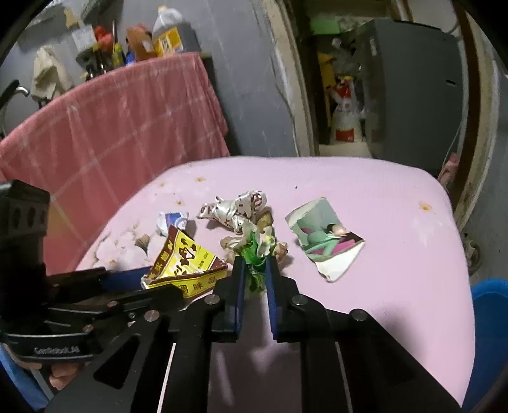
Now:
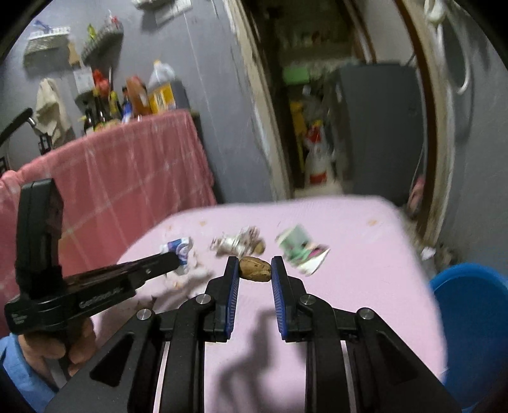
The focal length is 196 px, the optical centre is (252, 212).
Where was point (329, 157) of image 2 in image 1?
[358, 114]
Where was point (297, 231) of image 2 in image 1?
[320, 209]
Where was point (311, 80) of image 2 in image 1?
[342, 31]
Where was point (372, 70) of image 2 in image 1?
[410, 28]
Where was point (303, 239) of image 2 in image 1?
[327, 221]
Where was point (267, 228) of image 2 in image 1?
[279, 193]
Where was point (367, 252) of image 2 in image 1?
[415, 256]
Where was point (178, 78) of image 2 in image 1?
[186, 20]
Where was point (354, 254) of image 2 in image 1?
[397, 257]
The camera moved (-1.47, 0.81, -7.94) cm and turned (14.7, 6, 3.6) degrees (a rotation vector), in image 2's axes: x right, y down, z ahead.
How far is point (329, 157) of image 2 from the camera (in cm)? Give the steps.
Match in image 1: (358, 114)
Lens distortion: too large to triangulate
Estimated depth ~ 143.9 cm
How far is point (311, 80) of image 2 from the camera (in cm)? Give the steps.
Match in image 1: (342, 31)
Lens distortion: too large to triangulate
Estimated depth ~ 129.9 cm
